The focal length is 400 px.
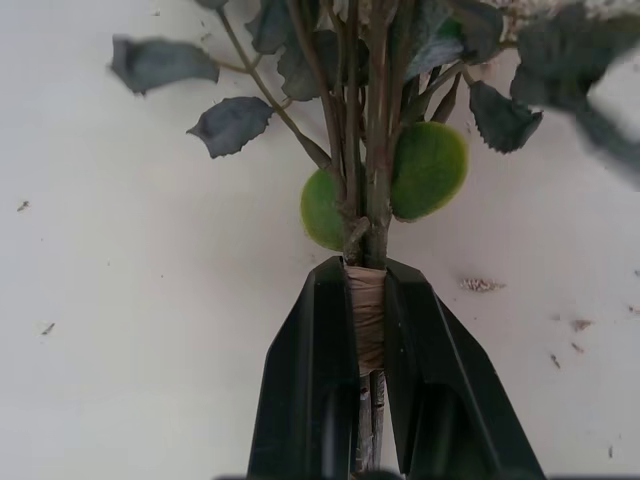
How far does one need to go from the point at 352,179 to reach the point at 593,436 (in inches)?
4.10

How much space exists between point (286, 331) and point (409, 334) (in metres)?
0.023

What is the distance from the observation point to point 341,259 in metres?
0.100

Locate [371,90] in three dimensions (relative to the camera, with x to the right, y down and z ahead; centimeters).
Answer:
(1.2, -3.5, 8.9)

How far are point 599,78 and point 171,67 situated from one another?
107 mm

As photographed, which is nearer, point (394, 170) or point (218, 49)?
point (394, 170)

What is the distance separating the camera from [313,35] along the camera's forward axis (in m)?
0.093

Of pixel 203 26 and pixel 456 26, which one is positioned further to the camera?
pixel 203 26

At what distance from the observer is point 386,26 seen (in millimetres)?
84

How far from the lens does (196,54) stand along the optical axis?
11.2 cm

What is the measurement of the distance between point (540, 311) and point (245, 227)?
9.1 centimetres

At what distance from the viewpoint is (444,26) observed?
82mm

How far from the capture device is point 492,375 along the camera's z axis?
0.066 meters

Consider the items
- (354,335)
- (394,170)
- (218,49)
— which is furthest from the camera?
(218,49)

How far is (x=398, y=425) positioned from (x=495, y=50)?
0.082 meters

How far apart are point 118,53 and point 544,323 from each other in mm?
147

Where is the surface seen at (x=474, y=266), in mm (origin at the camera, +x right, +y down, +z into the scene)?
(45, 7, 115)

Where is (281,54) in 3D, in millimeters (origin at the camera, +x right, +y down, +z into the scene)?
(-10, -49, 102)

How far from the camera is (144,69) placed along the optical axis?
0.109 metres

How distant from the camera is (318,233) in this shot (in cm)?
10.2

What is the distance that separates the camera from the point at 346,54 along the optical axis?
0.090 meters

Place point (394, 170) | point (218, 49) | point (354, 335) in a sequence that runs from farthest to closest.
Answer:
point (218, 49), point (394, 170), point (354, 335)

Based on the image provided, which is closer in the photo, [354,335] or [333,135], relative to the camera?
[354,335]
